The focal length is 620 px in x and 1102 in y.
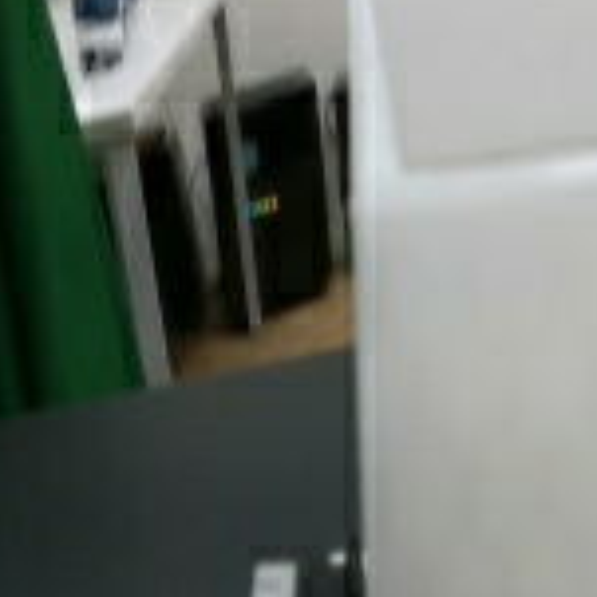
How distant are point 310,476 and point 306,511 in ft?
0.050

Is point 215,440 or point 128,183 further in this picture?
point 128,183

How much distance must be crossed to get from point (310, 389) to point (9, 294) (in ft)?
0.856

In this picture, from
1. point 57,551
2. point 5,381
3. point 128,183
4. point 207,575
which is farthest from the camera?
point 128,183

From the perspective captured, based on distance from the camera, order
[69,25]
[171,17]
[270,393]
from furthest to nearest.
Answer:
[171,17]
[69,25]
[270,393]

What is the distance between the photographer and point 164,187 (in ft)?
6.803

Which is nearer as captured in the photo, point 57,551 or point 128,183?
point 57,551

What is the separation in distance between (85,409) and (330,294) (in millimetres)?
1719

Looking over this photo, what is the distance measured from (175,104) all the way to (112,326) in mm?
1645

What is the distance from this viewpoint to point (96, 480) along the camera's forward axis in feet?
1.051

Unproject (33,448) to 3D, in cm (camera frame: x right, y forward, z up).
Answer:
(-14.3, 35.5, -4.6)

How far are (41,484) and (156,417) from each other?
0.190 feet

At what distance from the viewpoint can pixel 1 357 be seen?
0.470 m

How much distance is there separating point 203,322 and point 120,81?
102.0 cm

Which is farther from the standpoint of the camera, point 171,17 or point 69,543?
point 171,17

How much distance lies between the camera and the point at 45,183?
474 mm

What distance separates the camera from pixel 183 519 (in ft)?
0.931

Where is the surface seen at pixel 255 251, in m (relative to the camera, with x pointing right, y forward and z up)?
(-0.139, 2.026, 0.086)

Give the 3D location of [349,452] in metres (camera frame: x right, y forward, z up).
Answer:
(0.024, 0.285, -0.040)

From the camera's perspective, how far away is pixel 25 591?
0.279m

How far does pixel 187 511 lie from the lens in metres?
0.287

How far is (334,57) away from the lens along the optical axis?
2004 mm

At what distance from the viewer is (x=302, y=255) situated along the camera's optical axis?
204.9 centimetres
